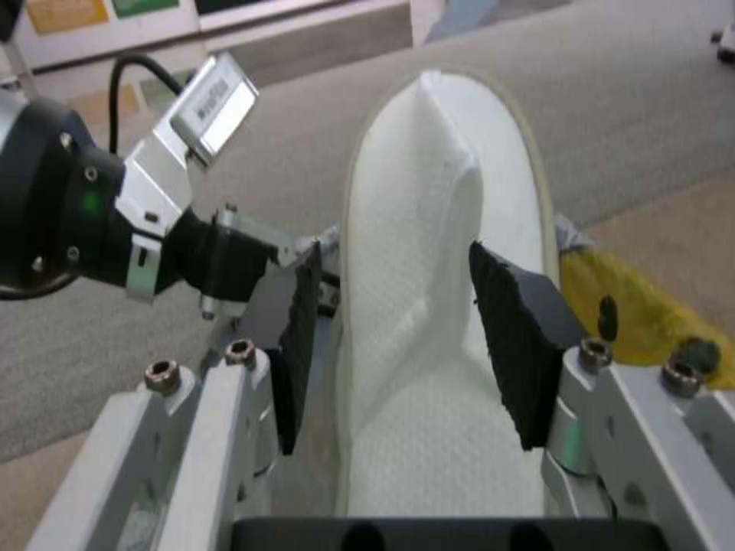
**Question:** How far is the spot at <712, 269> from me, looking through this camera?
**Answer:** 26.0 in.

**Question:** Kindly provide the distance between the spot at <712, 269> and the spot at <703, 65>.
**Answer:** 47.8 in.

**Question:** Of the spot at <692, 218> and the spot at <564, 174>, which sits deeper in the scene?
**Answer:** The spot at <564, 174>.

**Question:** depth from camera for the spot at <703, 65>
**Answer:** 56.9 in.

